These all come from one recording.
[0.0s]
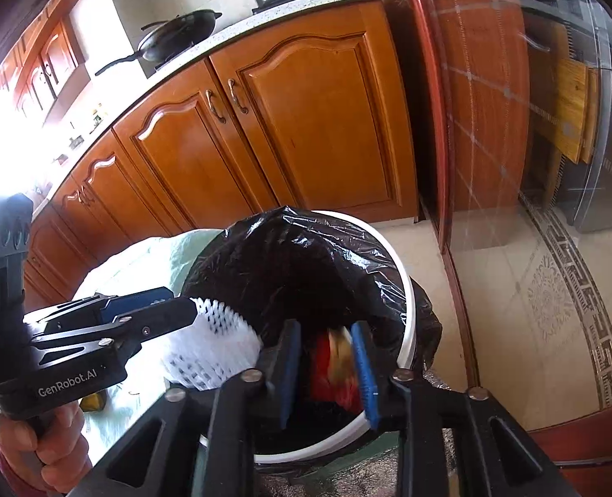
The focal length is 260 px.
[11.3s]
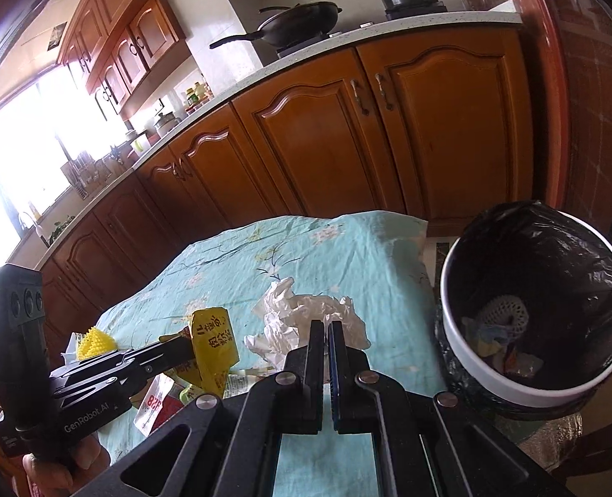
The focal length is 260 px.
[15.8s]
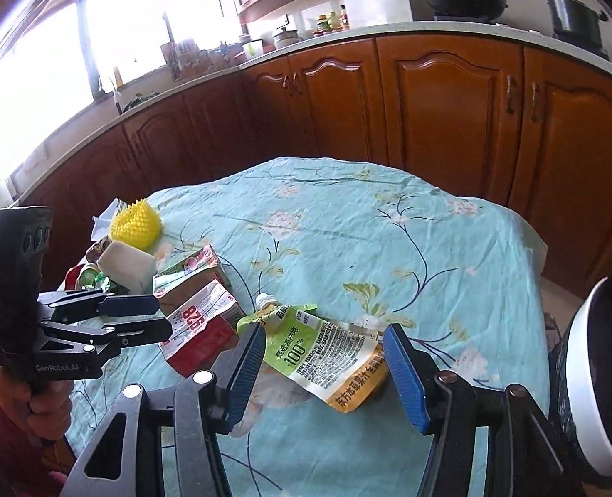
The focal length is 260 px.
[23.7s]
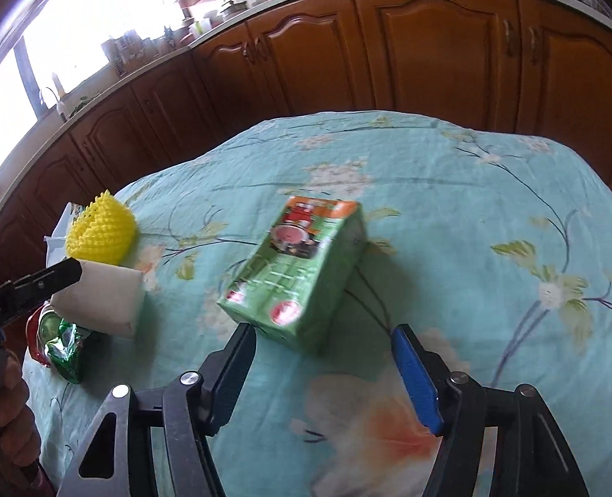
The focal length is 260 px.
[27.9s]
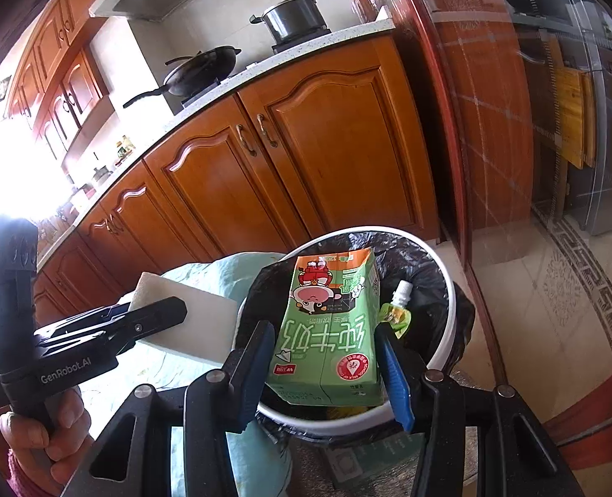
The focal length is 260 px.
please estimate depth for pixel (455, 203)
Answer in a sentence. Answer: Seen from the camera, pixel (455, 203) lies at a depth of 27.4 in.
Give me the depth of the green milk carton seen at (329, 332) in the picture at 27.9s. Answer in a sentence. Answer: From where the picture was taken, the green milk carton seen at (329, 332) in the picture at 27.9s is about 4.4 in away.
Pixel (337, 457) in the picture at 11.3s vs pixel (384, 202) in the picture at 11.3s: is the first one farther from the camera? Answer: No
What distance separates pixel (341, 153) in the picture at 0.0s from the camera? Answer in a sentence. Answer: The z-distance from the camera to pixel (341, 153) in the picture at 0.0s is 27.3 in.
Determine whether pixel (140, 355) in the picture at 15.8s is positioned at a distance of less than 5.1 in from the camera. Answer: No
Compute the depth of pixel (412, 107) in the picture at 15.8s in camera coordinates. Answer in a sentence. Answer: The distance from the camera to pixel (412, 107) in the picture at 15.8s is 26.5 in.
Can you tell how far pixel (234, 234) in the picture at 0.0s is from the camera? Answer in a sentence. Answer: The photo places pixel (234, 234) in the picture at 0.0s at a depth of 9.3 in.
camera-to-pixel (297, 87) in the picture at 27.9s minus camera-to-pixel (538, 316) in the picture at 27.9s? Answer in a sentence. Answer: From the viewpoint, pixel (297, 87) in the picture at 27.9s is farther than pixel (538, 316) in the picture at 27.9s by approximately 13.2 in.
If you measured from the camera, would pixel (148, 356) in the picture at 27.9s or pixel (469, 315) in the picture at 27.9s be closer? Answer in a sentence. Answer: Checking pixel (148, 356) in the picture at 27.9s against pixel (469, 315) in the picture at 27.9s, the one with less depth is pixel (469, 315) in the picture at 27.9s.
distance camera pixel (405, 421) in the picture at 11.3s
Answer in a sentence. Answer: From where the picture was taken, pixel (405, 421) in the picture at 11.3s is about 2.1 in away.
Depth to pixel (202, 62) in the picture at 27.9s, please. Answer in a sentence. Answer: The scene depth at pixel (202, 62) in the picture at 27.9s is 28.4 in.
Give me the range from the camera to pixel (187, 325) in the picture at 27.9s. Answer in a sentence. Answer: Seen from the camera, pixel (187, 325) in the picture at 27.9s lies at a depth of 6.3 in.
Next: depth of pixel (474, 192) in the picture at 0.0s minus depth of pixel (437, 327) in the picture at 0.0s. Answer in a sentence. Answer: Along the optical axis, pixel (474, 192) in the picture at 0.0s is offset behind pixel (437, 327) in the picture at 0.0s by 9.8 in.
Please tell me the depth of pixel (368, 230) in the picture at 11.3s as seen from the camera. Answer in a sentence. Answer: The distance from the camera to pixel (368, 230) in the picture at 11.3s is 13.2 in.
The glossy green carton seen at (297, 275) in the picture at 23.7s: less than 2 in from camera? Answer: No
